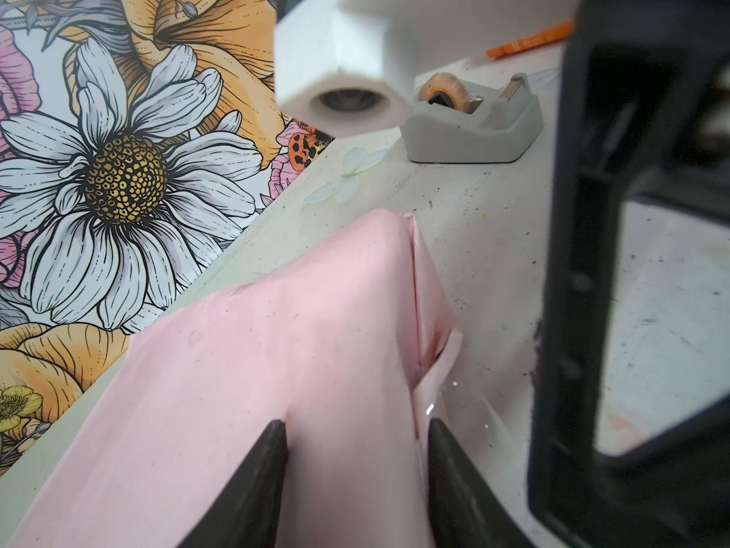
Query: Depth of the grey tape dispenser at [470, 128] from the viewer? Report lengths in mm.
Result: 250 mm
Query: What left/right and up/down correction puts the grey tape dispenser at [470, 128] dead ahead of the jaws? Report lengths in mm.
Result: Right: 95 mm; up: 68 mm
